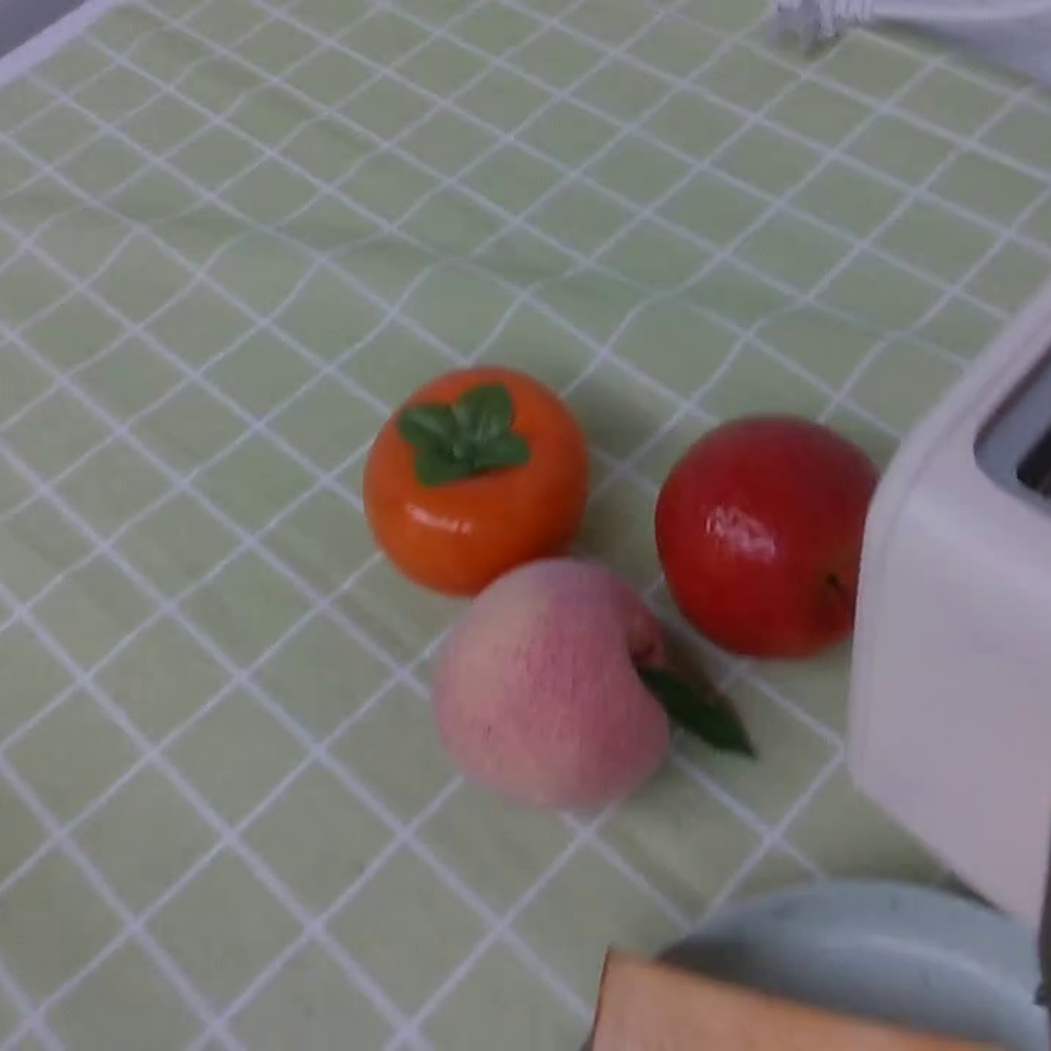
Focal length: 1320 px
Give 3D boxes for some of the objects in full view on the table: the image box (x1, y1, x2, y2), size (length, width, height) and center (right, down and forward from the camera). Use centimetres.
1. pink peach: [431, 558, 670, 810]; [7.5, 6.2, 7.5]; [1.5, 6.2, 43.0] cm

